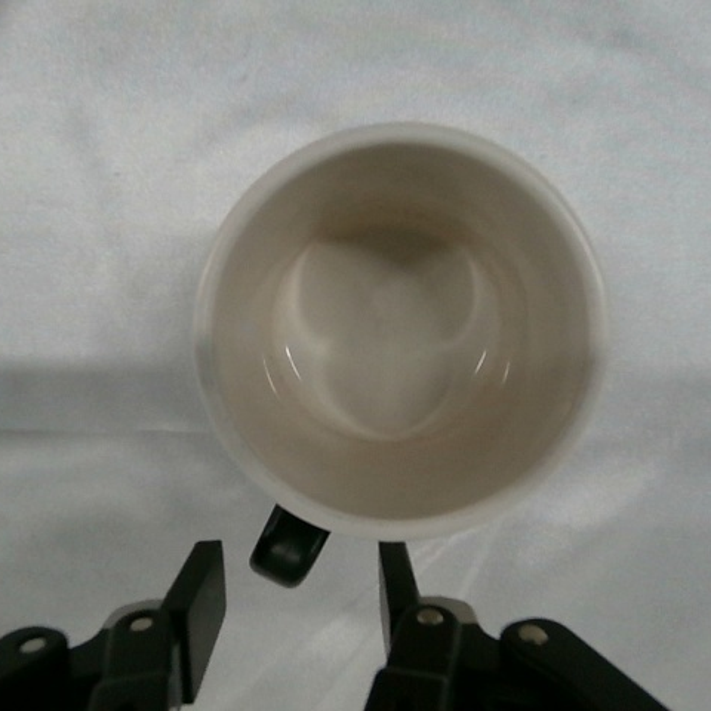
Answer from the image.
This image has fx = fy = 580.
L/R of the cup w.r.t. gripper - right
jaw alignment to the cloth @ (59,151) - left 0.10 meters, up 0.13 meters
the cup depth value - 0.20 meters
